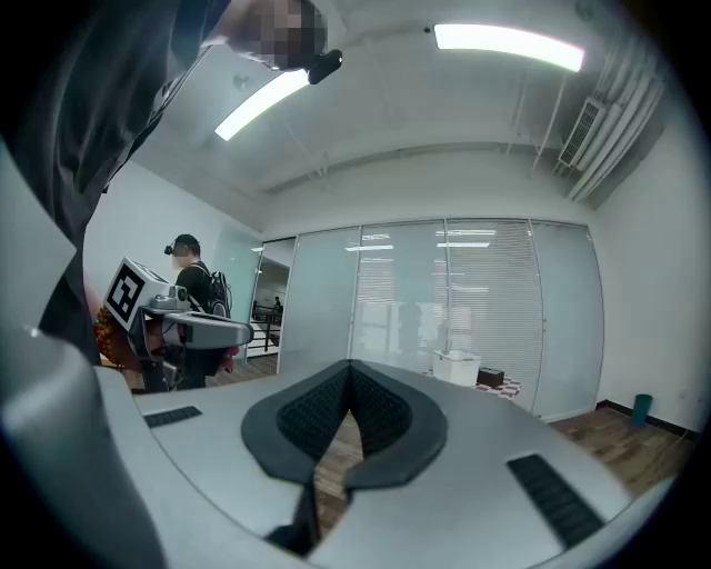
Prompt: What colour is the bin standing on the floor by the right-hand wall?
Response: The bin is teal green.

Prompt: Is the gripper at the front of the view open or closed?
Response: The gripper looks closed, with its two fingers meeting at the tips.

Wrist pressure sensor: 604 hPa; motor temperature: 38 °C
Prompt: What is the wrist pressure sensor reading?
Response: The wrist pressure sensor reads 604 hPa.

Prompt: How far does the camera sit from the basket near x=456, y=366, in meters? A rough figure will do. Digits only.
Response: 1.0

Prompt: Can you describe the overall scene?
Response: This is a fisheye view of an indoor room with glass partitions, blinds and long ceiling lights. One person leans in close at the upper left, and another person wearing a cap and a backpack stands further back. A second device carrying a cube with a square printed marker is on the left.

